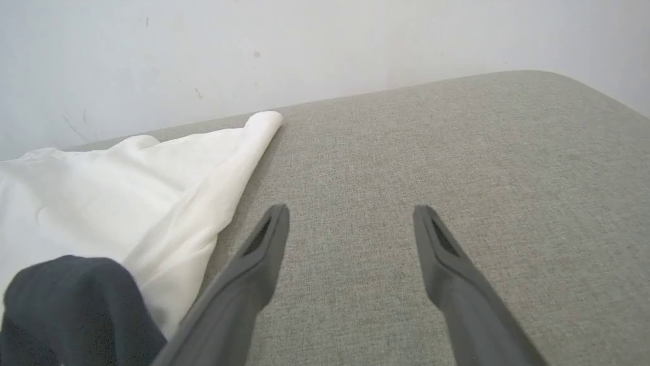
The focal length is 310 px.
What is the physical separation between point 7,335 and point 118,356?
7.4 centimetres

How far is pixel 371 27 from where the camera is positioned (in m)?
0.506

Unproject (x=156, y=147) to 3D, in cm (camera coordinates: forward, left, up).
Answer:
(37.2, 19.0, 4.0)

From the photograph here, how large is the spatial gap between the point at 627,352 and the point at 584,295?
3.0cm

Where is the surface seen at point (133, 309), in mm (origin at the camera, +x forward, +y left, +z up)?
(134, 77, -51)

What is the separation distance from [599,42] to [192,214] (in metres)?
0.708

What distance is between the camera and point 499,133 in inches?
10.94

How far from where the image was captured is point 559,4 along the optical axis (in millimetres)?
471

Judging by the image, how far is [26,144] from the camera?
657mm

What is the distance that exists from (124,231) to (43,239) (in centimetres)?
6.6

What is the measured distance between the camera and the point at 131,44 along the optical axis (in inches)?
20.94

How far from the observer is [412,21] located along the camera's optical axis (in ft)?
1.636

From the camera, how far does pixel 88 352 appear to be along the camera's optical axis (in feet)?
0.407

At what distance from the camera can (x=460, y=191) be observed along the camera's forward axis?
0.227 meters

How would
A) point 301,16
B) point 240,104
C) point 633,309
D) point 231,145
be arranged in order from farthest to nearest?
point 240,104, point 301,16, point 231,145, point 633,309

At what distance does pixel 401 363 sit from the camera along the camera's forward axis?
15.2 cm

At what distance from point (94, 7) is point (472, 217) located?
617 mm

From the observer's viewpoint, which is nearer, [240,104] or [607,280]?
[607,280]

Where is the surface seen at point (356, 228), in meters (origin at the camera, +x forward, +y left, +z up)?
(0.218, -0.022, -0.031)

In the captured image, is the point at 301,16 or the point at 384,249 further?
the point at 301,16

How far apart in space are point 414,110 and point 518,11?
32.7cm

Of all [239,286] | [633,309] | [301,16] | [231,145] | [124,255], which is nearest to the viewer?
[239,286]

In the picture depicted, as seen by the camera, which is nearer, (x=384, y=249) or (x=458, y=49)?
(x=384, y=249)
